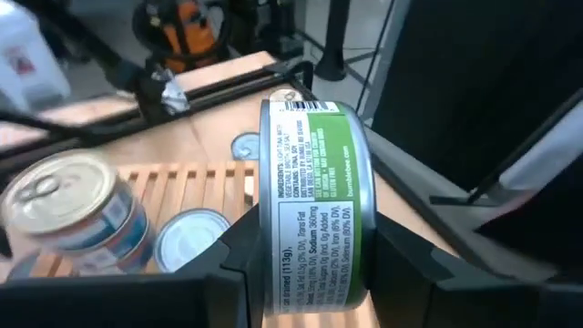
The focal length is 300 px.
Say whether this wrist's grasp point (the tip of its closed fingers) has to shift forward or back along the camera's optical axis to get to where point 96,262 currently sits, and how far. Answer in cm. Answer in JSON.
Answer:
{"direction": "forward", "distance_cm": 17.0}

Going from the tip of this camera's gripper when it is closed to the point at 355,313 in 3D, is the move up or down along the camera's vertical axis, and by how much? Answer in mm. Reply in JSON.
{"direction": "down", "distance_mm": 141}

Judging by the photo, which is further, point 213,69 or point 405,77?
point 405,77

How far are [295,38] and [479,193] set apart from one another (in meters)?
1.725

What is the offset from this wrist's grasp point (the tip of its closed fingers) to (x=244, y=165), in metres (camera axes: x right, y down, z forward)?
(-0.083, -0.017, 0.331)

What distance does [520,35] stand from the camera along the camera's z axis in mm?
1027

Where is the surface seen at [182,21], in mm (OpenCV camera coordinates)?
(-737, -949, 1939)

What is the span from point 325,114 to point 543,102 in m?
1.343

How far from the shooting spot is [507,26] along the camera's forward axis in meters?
1.044

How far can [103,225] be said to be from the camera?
0.826ft

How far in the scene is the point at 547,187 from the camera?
3.487ft

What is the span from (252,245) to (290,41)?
2456 mm

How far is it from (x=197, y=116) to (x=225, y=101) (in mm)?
86

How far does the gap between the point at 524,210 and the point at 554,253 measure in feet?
0.866

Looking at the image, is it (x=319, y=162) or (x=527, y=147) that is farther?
(x=527, y=147)

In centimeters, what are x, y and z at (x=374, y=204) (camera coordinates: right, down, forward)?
(2.4, 1.2, 8.7)

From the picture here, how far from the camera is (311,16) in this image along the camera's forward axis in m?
2.683

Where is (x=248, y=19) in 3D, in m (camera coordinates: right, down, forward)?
(-0.330, -1.057, 2.137)

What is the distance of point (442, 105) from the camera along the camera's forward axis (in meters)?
1.399

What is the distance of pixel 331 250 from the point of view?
8.3 cm

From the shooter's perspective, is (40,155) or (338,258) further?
(40,155)

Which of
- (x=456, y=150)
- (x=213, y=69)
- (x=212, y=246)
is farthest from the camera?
(x=456, y=150)

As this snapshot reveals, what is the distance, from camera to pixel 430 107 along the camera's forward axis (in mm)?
1460

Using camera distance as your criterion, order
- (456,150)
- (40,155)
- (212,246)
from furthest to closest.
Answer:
(456,150), (40,155), (212,246)

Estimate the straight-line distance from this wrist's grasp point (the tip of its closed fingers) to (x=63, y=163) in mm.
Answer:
281

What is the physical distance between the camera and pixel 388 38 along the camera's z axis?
145.8 cm

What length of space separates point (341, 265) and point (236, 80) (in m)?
0.801
